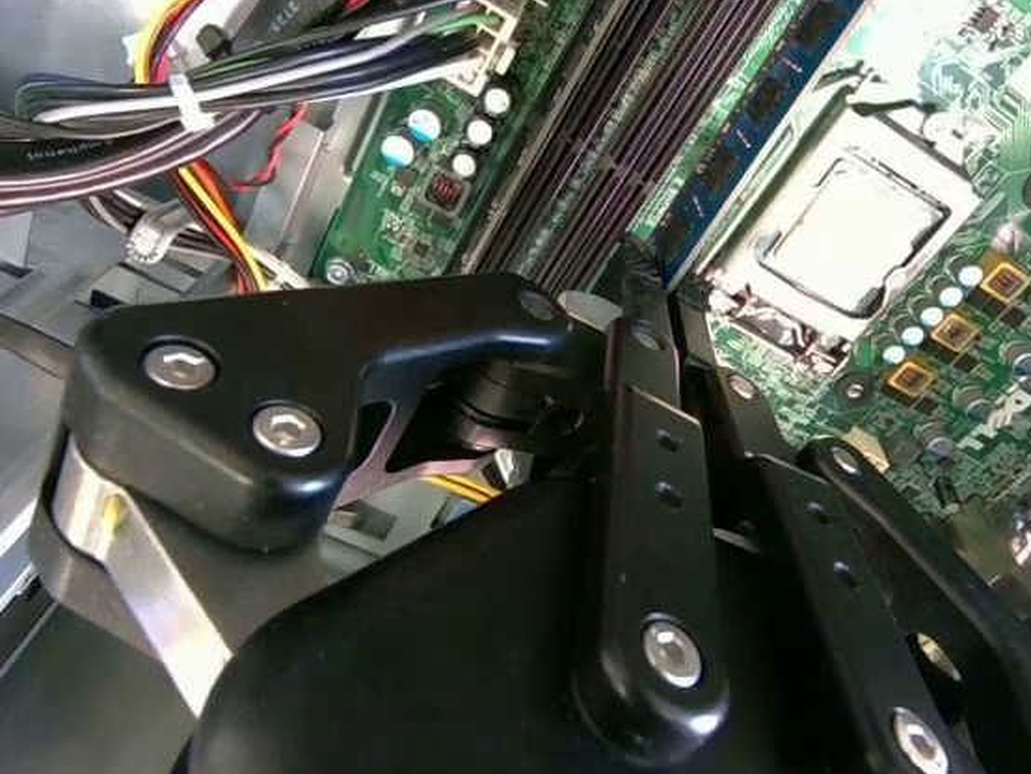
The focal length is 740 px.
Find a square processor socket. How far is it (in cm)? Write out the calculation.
Position in the image: (866, 201)
Edge pixels: (779, 313), (918, 140)
Span in pixels = √((918 − 779)² + (313 − 140)²) = 222 px
Real span ≈ 5.5 cm
Distance from the camera = focal length × real span / span in pixels = 740 × 5.5 / 222 = 18.3 cm
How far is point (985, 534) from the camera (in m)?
0.245
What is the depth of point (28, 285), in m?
0.155
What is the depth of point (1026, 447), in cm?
23.3
